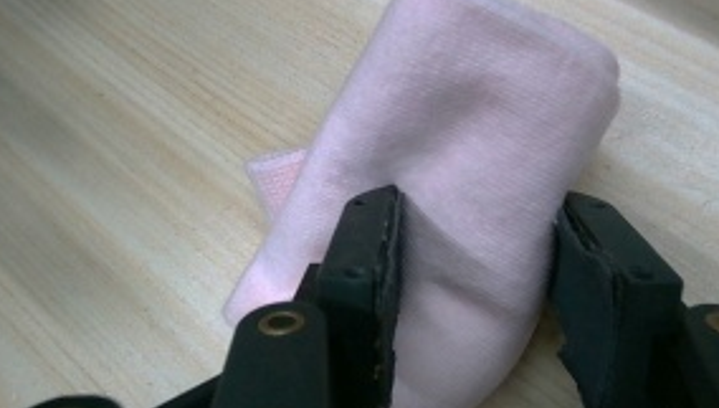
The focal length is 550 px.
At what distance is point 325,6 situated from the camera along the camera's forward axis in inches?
5.71

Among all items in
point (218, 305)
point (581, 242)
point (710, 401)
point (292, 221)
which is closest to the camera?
point (710, 401)

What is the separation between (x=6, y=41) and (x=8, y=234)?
0.200 ft

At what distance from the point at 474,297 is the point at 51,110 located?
0.14 meters

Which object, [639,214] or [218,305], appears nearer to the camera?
[639,214]

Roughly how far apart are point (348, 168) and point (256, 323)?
32mm

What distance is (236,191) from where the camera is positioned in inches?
5.50

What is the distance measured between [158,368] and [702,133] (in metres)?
0.13

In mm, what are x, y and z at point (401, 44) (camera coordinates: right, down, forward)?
(6, -23, 81)

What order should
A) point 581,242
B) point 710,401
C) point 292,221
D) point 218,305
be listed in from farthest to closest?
point 218,305 → point 292,221 → point 581,242 → point 710,401

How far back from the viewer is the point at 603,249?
70 millimetres

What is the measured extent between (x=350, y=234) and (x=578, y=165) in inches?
1.45

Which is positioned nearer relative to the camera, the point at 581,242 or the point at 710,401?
the point at 710,401

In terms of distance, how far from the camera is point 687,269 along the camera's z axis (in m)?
0.10

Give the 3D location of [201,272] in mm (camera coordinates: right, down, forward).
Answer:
(-37, 16, 137)

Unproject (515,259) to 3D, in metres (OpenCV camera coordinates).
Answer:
(0.024, 0.009, 0.083)

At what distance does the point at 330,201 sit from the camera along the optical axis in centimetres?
9.2

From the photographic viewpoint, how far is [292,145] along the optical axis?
0.453 ft

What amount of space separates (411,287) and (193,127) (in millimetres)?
84

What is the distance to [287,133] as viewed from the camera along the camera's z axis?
0.14 m

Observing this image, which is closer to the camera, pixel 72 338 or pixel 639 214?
pixel 639 214

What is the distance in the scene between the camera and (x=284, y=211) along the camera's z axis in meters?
0.10

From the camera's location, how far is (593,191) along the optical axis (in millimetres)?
112
